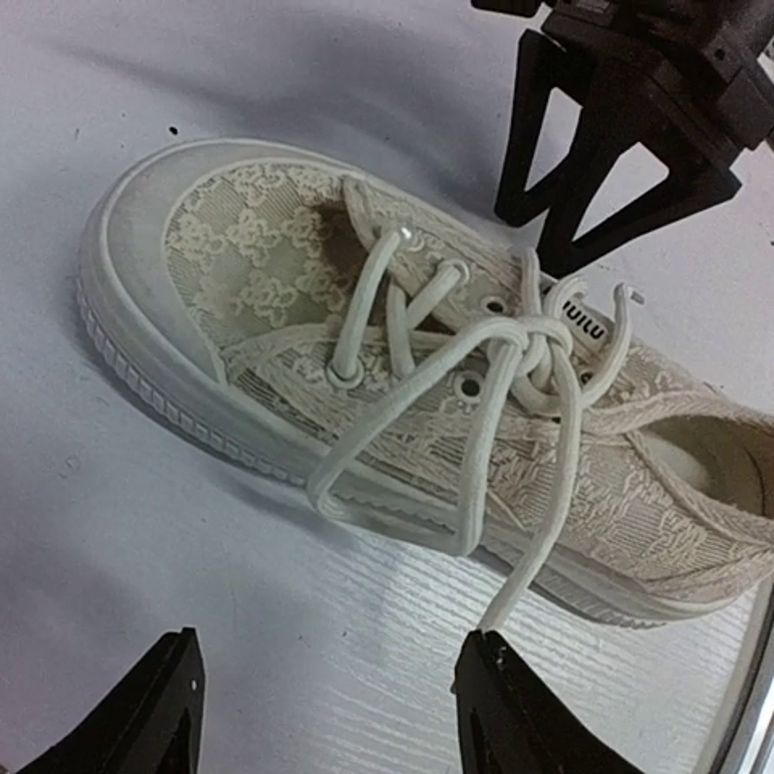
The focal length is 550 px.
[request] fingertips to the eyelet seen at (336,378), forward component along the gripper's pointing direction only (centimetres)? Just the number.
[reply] 5.7
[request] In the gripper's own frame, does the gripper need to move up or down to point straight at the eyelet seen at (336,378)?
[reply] up
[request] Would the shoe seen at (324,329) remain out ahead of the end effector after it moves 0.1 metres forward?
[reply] No
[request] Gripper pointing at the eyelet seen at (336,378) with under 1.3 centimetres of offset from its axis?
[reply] No
